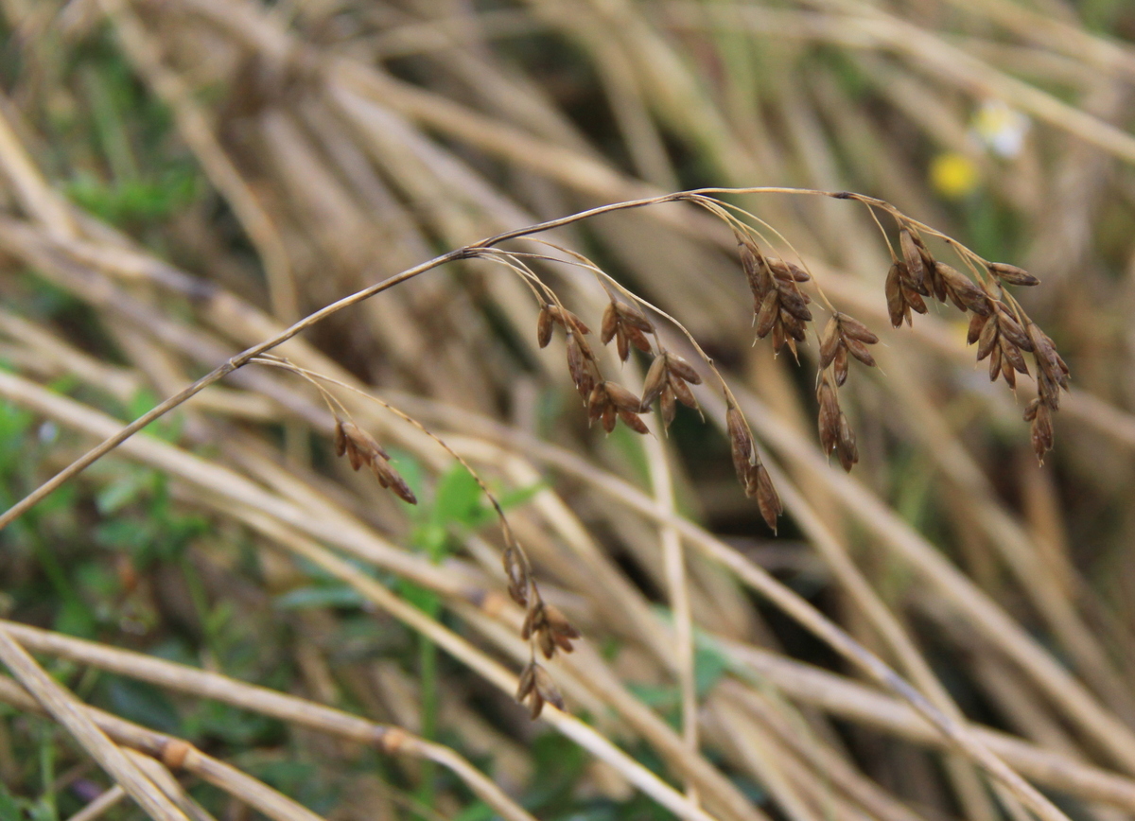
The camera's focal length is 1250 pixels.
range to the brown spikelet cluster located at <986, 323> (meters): 0.151
